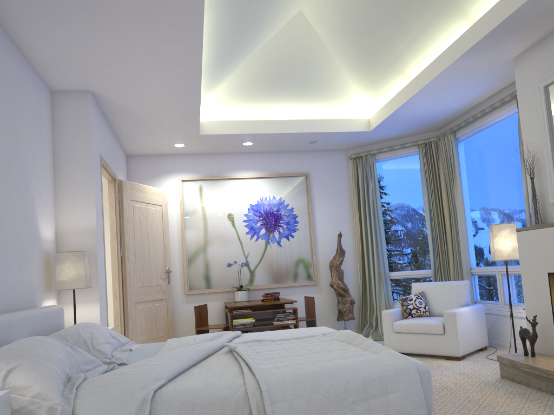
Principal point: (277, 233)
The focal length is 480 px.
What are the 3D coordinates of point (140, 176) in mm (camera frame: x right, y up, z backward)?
(-1698, 707, -5956)

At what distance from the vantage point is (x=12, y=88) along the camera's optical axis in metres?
2.97

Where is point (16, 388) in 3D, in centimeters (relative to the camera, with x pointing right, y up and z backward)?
(-90, -54, -166)

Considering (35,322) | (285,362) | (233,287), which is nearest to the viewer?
(285,362)

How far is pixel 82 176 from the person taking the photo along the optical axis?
12.5 feet

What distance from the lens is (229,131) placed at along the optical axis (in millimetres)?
5350

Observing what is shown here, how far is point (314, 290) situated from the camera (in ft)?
20.3

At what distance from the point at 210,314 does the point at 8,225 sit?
11.2ft

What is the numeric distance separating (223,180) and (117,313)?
2152 millimetres

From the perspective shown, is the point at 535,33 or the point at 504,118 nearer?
the point at 535,33

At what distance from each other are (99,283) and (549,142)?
11.7 feet

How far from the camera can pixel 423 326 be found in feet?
15.1

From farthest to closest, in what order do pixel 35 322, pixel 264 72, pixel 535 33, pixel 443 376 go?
pixel 264 72 > pixel 443 376 > pixel 535 33 > pixel 35 322

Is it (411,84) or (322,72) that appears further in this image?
(322,72)

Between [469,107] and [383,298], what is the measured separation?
8.15ft

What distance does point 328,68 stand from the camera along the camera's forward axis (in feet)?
16.9

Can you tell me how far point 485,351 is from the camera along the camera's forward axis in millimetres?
4728

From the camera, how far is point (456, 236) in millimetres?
5494

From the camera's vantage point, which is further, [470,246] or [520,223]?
[470,246]

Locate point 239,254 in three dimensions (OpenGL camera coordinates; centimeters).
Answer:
(-48, -27, -607)

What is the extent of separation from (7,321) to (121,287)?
2.73 metres

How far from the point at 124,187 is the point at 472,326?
3.79 metres

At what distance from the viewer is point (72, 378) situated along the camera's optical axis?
1.89 meters
